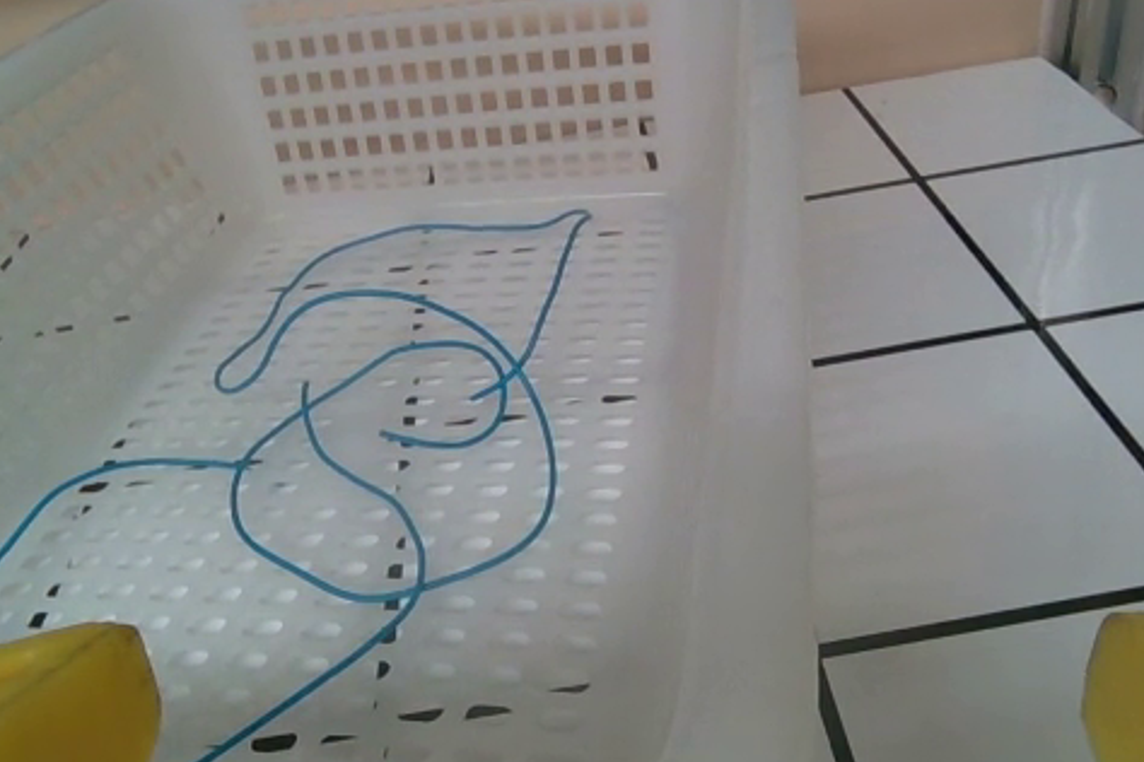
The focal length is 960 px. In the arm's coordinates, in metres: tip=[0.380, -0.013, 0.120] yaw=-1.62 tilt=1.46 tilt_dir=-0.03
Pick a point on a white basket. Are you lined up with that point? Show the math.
White basket: pixel (756, 215)
Where the gripper would land if lowered straight down: below the picture
Error right in the picture ≈ 0.026 m
Error up in the picture ≈ 0.090 m
Picture right, in the arm's axes = (cos(yaw), sin(yaw)) = (cos(-1.62), sin(-1.62)) = (-0.049, -0.999)
Picture up, in the arm's axes = (-sin(yaw), cos(yaw)) = (0.999, -0.049)
Move = error right × picture right + error up × picture up = 0.026 × (-0.049, -0.999) + 0.090 × (0.999, -0.049) = (0.089, -0.030) m
Target = tip + move = (0.380, -0.013) + (0.089, -0.030) = (0.469, -0.043) m
Distance to move = √(0.089² + (-0.030)²) = 0.094 m
Lined up (within 0.02 m)? 0.094 ≥ 0.02, so no
